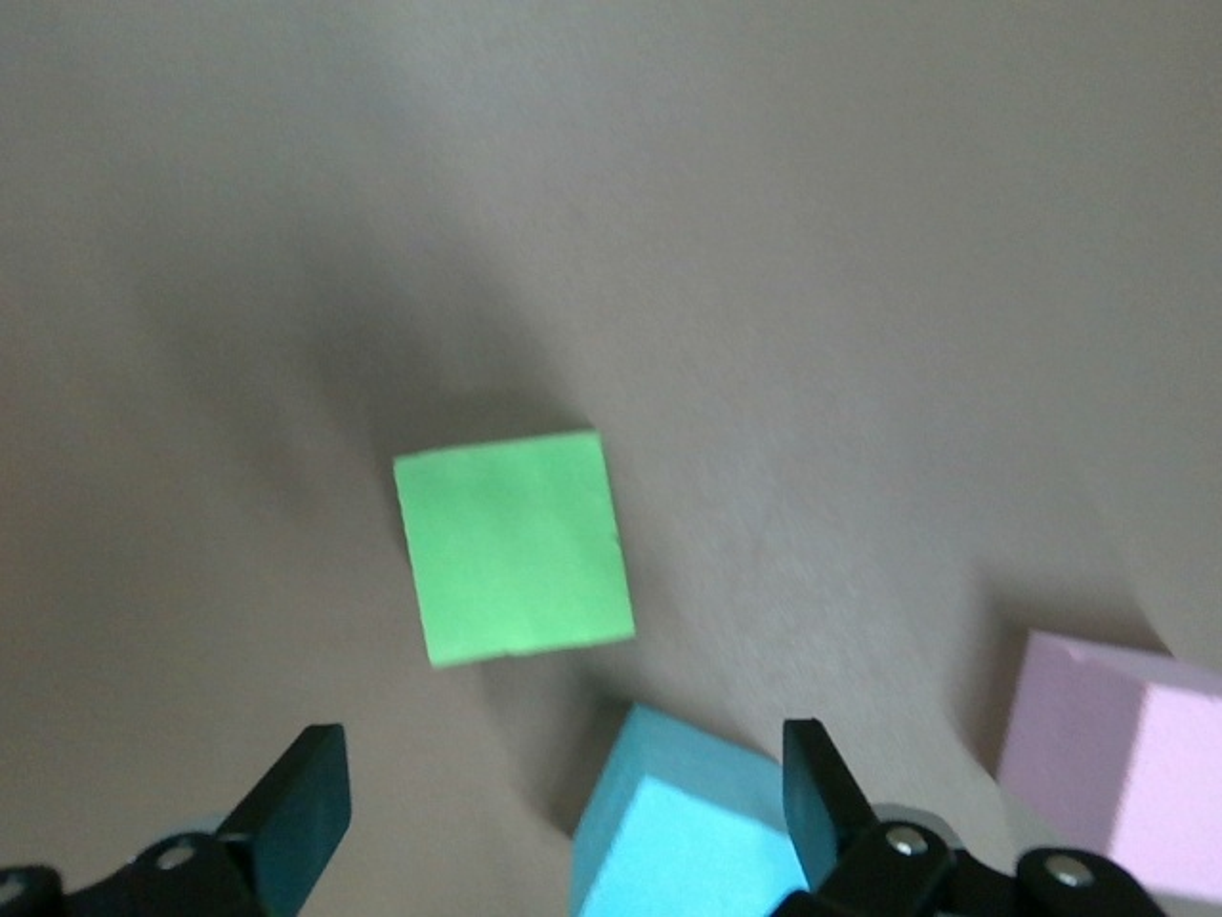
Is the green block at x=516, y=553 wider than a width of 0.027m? yes
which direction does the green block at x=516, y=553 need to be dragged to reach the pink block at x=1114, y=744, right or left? right
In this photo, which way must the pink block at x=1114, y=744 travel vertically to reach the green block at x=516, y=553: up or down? up
